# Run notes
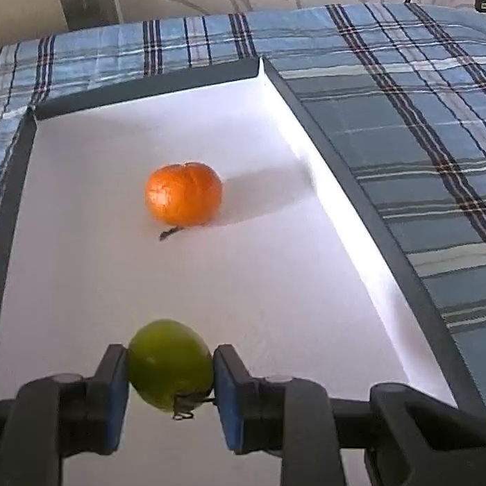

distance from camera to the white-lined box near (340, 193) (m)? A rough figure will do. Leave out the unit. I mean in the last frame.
0.25
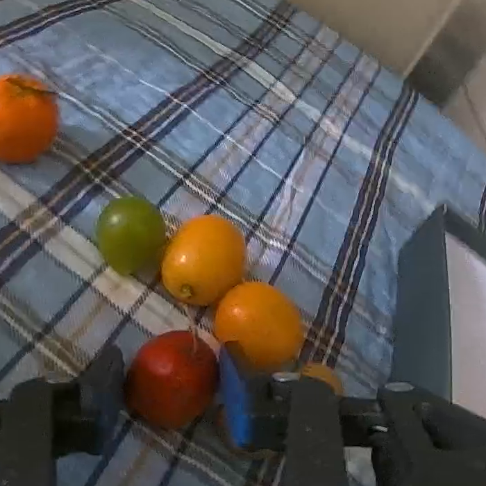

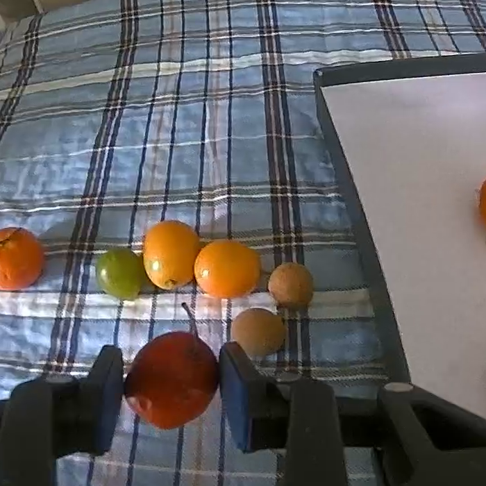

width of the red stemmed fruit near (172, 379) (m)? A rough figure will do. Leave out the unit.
0.03
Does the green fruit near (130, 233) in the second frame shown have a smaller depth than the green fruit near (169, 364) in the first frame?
nope
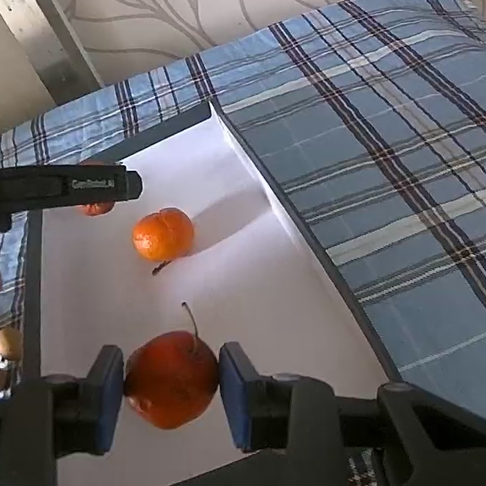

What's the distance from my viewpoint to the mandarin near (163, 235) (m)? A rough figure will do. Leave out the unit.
0.33
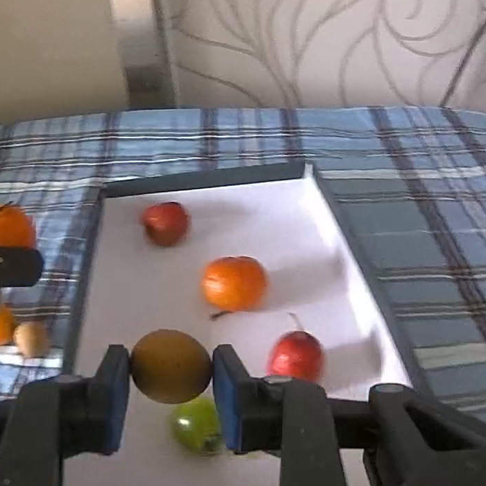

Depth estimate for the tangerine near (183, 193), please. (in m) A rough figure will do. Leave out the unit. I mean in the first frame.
0.26
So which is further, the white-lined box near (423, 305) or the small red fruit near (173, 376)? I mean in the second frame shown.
white-lined box
